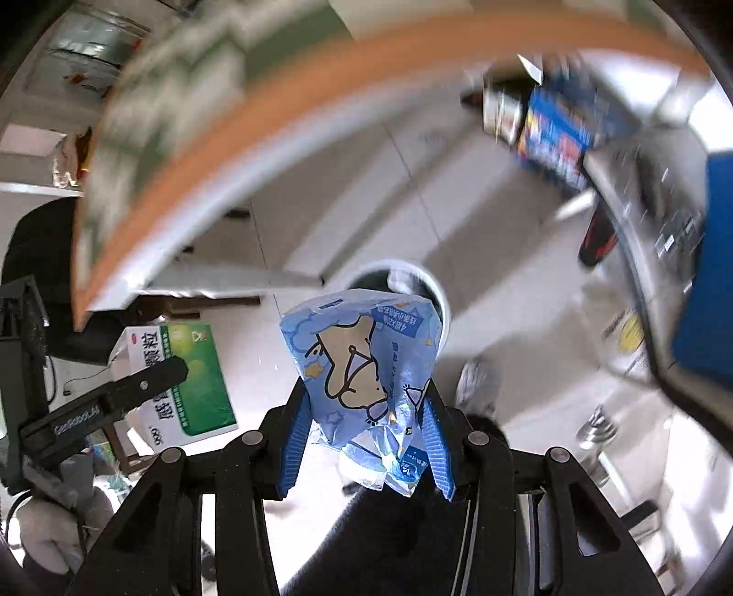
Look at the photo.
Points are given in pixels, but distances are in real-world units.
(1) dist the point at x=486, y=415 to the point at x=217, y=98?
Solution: around 80.4 cm
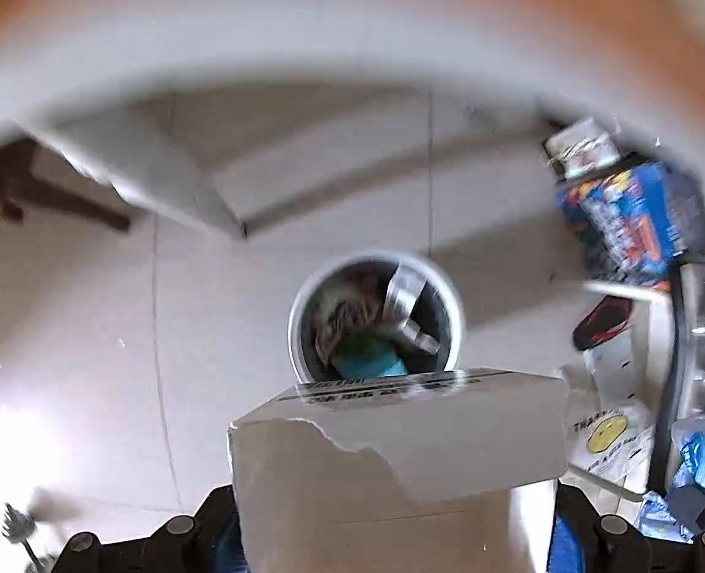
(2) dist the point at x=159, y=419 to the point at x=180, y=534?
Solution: around 79.5 cm
